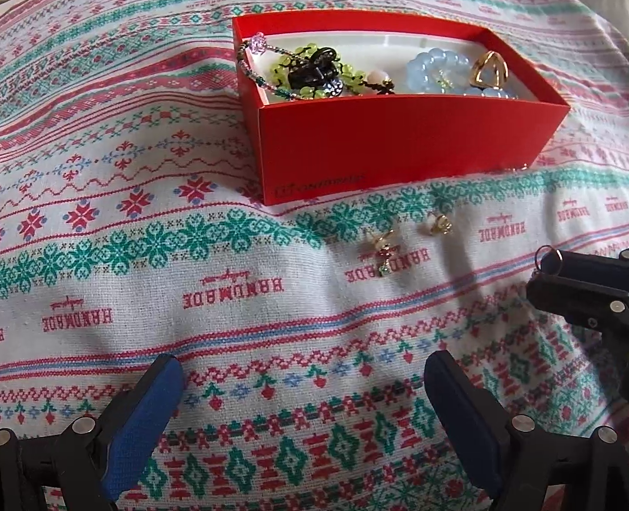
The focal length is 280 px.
| measured depth of pixel 463,416 | 77 millimetres. |
| depth at pixel 150,378 | 89 millimetres. |
| camera depth of pixel 493,193 | 169 millimetres. |
| pixel 314,481 camera range | 96 millimetres. |
| nearest to cam (pixel 167,8|pixel 153,257) | Pixel 153,257. |
